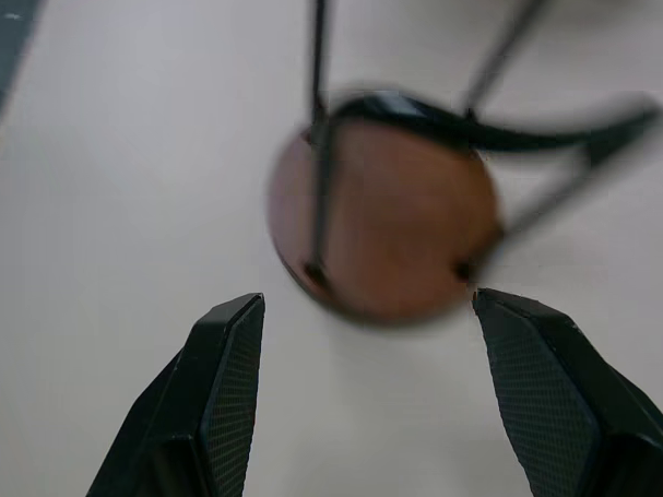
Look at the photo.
### How far are the surface at [324, 271] and the surface at [227, 485] from each other? [mm] Tell me briefly.
Around 124 millimeters, point to point.

### Distance from the surface at [236, 475] to the surface at [343, 309]? [mm] Tell me briefly.
I'd say 115 millimeters.

### Tell me which of the surface at [236, 475] and the surface at [343, 309] sits nearer to the lens. Tell me briefly.
Closer: the surface at [236, 475]

### Check if the surface at [227, 485] is closer to camera than the surface at [324, 271]. (yes/no)
Yes

### I want to know how far the surface at [610, 392] is from the camera. [mm] Tell me briefly.
64 millimeters or so.

### Can you tell how far the surface at [294, 286] is from the camera? [mm] Tell me briefly.
Approximately 192 millimeters.

### Could you check if the surface at [139, 404] is closer to the camera than 30 millimeters? (yes/no)
No

